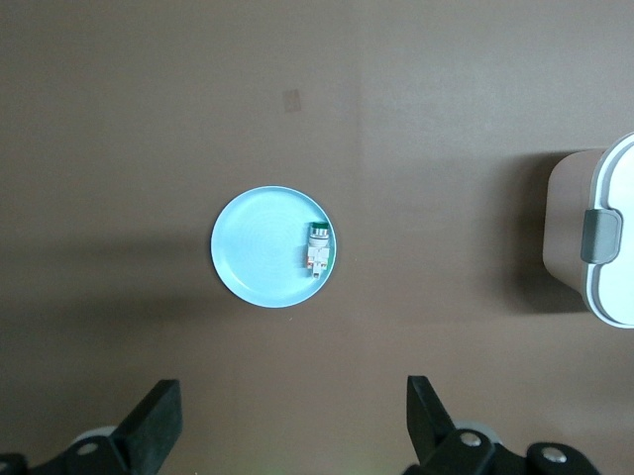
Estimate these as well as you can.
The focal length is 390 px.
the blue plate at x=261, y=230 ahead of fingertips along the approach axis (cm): 41.8
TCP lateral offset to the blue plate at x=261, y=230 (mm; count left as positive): +79
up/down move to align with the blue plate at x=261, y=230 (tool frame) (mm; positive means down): -43
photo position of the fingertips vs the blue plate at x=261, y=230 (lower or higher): lower
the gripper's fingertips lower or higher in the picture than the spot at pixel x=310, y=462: higher
